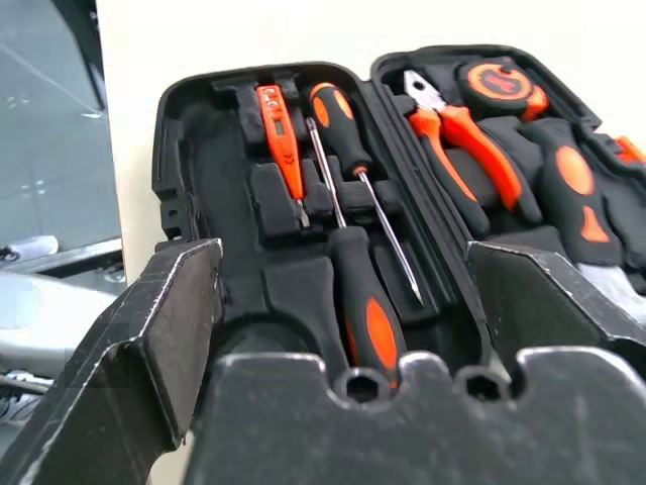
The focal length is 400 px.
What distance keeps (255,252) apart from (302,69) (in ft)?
0.491

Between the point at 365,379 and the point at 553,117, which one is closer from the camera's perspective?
the point at 365,379

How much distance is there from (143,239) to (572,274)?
21.8cm

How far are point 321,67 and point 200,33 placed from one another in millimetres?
144

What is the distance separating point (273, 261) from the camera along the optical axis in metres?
0.221

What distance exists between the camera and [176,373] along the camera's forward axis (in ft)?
0.218

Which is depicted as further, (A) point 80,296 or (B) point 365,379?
(A) point 80,296

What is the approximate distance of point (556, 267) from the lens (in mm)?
71

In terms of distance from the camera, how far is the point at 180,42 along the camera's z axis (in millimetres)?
353

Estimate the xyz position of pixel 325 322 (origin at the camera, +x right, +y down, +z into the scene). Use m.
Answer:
(0.002, 0.039, 0.189)

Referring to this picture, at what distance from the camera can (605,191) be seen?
0.800ft

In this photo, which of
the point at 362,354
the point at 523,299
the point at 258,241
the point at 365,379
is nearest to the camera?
the point at 365,379

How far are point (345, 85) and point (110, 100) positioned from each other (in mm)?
179

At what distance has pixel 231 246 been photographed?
229mm

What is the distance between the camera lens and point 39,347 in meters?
0.342

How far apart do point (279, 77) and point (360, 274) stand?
0.552ft

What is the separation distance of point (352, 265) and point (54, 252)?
3.668 feet

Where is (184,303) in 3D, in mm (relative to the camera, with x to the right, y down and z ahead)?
(-25, 12, 72)

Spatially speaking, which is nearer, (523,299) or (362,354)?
(523,299)

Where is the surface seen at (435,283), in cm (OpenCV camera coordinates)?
(6.0, 2.3, 20.9)

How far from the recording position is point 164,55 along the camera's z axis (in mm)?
342

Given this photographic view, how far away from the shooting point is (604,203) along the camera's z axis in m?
0.239

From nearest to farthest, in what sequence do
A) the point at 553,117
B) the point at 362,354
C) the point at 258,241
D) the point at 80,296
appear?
the point at 362,354 < the point at 258,241 < the point at 553,117 < the point at 80,296
